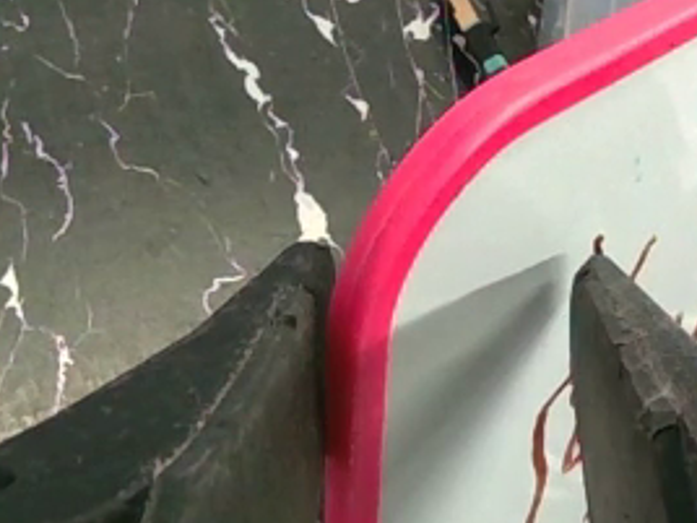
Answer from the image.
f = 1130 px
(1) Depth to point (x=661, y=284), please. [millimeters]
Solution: 180 millimeters.
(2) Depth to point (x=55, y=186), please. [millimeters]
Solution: 370 millimeters.
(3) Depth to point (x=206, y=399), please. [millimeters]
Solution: 95 millimeters.
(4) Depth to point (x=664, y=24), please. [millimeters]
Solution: 132 millimeters.
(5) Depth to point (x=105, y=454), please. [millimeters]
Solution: 83 millimeters.
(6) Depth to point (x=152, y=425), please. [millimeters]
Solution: 89 millimeters.
